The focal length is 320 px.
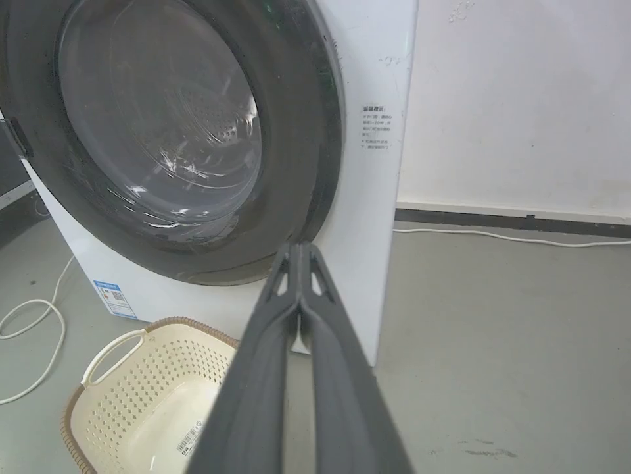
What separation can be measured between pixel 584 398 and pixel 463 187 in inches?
21.98

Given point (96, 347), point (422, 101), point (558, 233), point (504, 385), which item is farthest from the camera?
point (558, 233)

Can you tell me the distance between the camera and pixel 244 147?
16.68 inches

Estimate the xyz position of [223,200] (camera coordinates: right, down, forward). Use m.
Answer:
(-0.139, -0.055, 0.473)

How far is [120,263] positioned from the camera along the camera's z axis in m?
0.595

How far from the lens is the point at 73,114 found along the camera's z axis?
1.419 feet

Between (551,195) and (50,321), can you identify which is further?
(551,195)

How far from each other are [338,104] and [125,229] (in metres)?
0.391

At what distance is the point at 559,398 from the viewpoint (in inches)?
22.93

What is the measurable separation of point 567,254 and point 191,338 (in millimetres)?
954

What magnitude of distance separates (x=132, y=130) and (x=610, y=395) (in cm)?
91.9

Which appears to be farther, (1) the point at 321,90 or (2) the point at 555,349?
(2) the point at 555,349

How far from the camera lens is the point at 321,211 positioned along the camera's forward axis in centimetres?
36.3

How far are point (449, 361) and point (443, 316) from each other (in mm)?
115

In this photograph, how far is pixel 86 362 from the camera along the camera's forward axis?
656mm

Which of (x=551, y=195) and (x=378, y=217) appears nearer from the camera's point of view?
(x=378, y=217)

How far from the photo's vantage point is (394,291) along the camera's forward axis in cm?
80.7

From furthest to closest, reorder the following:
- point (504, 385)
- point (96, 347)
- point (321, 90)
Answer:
point (96, 347) > point (504, 385) > point (321, 90)

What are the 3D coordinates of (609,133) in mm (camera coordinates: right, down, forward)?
(702, -247, 789)

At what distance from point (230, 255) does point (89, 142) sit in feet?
0.926

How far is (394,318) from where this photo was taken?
0.742 m

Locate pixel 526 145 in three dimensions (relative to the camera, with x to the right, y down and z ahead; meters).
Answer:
(0.529, -0.232, 0.838)

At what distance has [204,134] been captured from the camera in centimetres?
43.3
